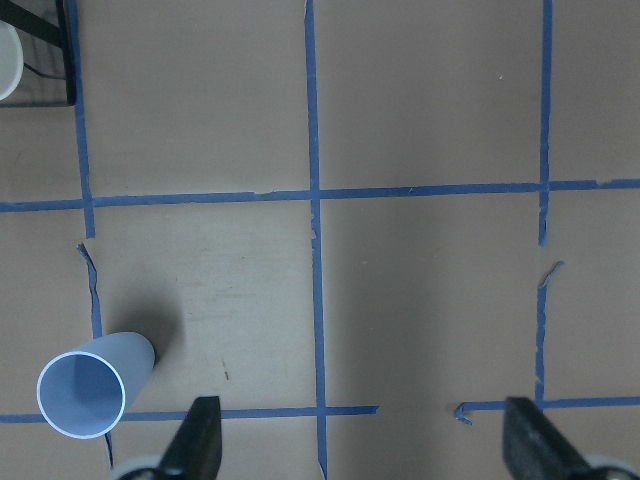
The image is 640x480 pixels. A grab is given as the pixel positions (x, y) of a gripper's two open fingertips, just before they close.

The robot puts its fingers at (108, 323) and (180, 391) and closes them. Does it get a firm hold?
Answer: No

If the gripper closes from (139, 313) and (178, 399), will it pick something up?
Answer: No

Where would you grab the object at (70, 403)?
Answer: [[60, 347], [127, 418]]

